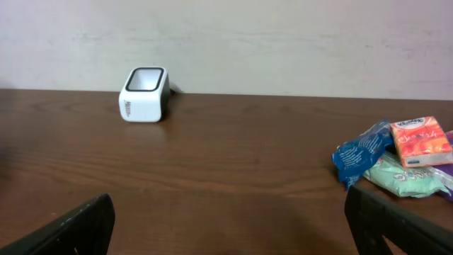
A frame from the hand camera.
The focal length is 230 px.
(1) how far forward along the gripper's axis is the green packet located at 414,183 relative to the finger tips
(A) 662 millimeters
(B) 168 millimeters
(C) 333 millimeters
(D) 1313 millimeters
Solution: (B) 168 millimeters
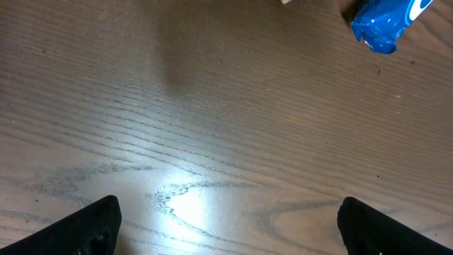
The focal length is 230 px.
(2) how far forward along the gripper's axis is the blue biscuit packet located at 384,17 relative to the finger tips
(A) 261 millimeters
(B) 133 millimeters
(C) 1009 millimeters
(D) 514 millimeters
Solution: (B) 133 millimeters
